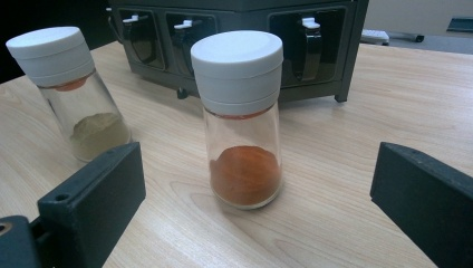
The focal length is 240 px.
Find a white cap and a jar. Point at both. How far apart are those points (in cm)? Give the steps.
White cap: at (49, 51), depth ≈ 19.8 cm
Jar: at (237, 57), depth ≈ 13.4 cm
Offset in the image plane ≈ 15.6 cm
Depth offset = 19.8 - 13.4 = 6.4 cm
Straight-line distance = sqrt(offset in the image plane^2 + depth offset^2) = sqrt(15.6^2 + 6.4^2) = 16.9 cm
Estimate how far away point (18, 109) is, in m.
0.406
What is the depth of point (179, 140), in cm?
29.9
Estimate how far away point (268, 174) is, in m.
0.189
